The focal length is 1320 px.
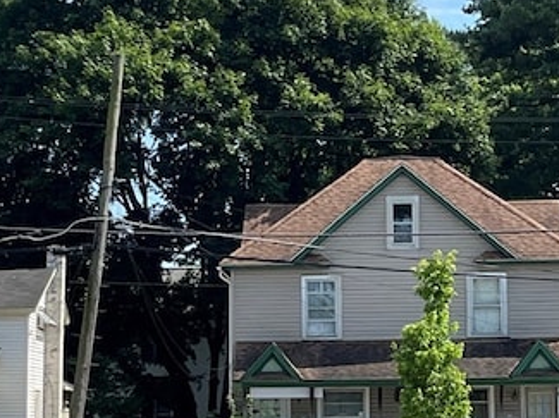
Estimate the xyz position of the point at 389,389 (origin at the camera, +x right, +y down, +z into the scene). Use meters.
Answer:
(2.96, 4.86, 35.32)

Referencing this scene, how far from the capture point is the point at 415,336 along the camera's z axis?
991 inches

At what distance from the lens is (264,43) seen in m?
46.1

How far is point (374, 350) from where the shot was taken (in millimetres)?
35389

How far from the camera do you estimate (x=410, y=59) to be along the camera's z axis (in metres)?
47.4

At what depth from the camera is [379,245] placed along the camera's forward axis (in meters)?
36.4

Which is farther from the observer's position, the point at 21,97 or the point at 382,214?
the point at 21,97

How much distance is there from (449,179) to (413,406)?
14635mm

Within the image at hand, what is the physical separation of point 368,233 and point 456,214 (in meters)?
2.46

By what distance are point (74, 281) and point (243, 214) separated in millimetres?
6833

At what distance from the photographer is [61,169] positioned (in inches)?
1751

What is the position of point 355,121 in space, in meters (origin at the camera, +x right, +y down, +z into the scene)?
(2.60, -3.00, 45.43)

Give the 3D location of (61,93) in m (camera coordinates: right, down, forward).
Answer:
(-6.94, -3.65, 42.52)

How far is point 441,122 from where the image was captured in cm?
4594

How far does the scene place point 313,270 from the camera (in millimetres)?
36261

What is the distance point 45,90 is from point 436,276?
2135 cm

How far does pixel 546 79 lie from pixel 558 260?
577 inches

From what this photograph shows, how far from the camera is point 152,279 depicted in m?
46.5

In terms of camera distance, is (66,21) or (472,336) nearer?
(472,336)

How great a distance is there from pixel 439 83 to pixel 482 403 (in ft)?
51.8

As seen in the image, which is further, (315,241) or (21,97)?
(21,97)
